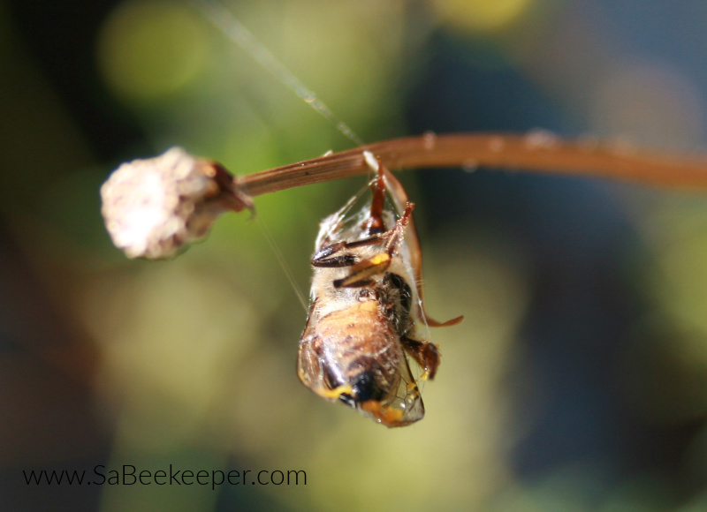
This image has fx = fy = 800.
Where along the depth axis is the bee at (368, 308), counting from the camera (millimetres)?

~45 mm.

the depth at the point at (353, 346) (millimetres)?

~44 mm.

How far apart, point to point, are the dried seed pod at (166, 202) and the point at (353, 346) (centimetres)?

~1.4 cm.

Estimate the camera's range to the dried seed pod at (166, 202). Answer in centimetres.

~3.6 cm.

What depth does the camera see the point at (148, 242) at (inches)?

~1.4 in.

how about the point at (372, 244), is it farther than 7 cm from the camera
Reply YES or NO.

NO.

